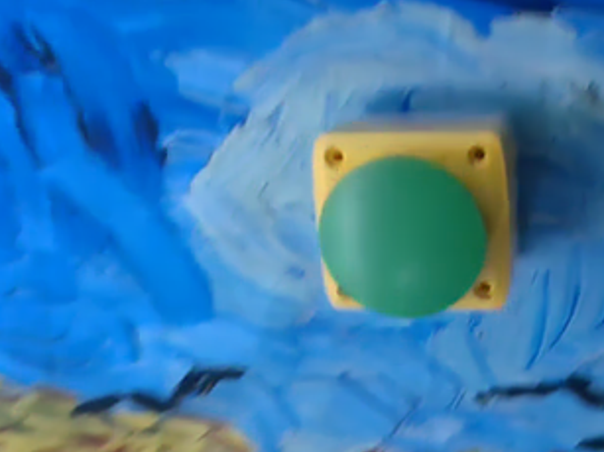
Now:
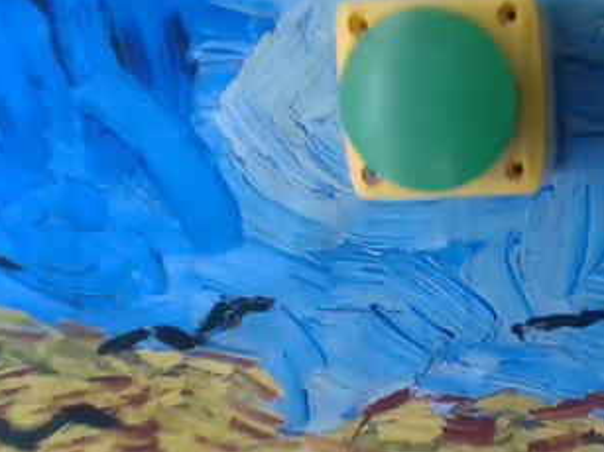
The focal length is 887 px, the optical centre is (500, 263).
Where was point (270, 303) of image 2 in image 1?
[242, 372]
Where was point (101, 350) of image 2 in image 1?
[76, 411]
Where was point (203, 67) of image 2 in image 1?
[173, 154]
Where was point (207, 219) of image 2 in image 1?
[179, 294]
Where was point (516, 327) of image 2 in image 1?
[479, 395]
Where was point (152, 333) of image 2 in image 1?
[126, 396]
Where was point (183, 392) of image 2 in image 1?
[159, 450]
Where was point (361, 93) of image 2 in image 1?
[338, 231]
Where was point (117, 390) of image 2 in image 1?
[93, 447]
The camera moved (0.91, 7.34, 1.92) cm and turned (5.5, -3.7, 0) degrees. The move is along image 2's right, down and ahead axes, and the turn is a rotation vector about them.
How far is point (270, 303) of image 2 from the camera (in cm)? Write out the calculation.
Same point in image 1: (242, 372)
Lens distortion: small
Corrected for the turn = (242, 372) rotated by (-5.5, 3.7, 0) degrees = (299, 457)
Shift in y = 457 − 303 = 154 px
Pixels from centre = 457 − 263 = 194 px
Depth = (focal length × move down − pixels from centre × move ahead) / shift = (887 × 7.34 − 194 × 1.92) / 154 = (6510.58 − 372.48) / 154 = 6138.1 / 154 = 39.9 cm
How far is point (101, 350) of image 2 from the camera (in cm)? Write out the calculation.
Same point in image 1: (76, 411)
Lens distortion: small
Corrected for the turn = (76, 411) rotated by (-5.5, 3.7, 0) degrees = (137, 495)
Shift in y = 495 − 350 = 145 px
Pixels from centre = 495 − 263 = 232 px
Depth = (focal length × move down − pixels from centre × move ahead) / shift = (887 × 7.34 − 232 × 1.92) / 145 = (6510.58 − 445.44) / 145 = 6065.14 / 145 = 41.8 cm
